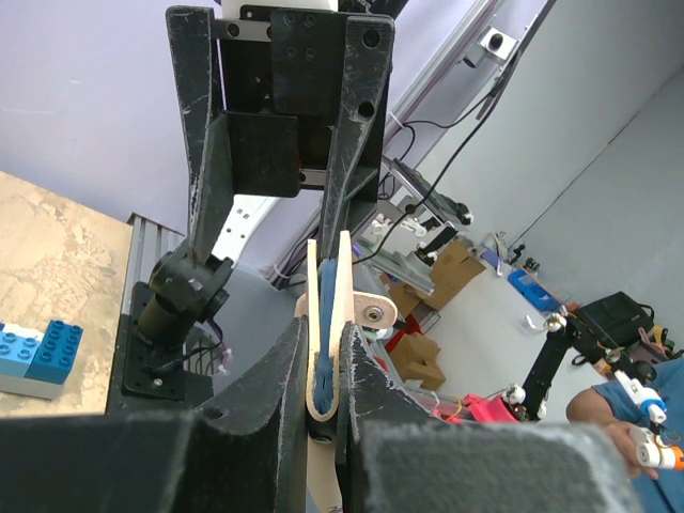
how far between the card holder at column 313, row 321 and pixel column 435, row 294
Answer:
Approx. 117.9 in
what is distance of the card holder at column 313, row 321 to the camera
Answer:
Approx. 5.4 in
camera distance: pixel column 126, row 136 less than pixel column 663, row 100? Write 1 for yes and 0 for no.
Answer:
1
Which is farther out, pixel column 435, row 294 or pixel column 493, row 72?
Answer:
Pixel column 435, row 294
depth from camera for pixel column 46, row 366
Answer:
Approx. 15.0 in
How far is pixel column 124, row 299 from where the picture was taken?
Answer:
Approx. 22.6 in
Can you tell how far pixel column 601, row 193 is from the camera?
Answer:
Approx. 109.4 in
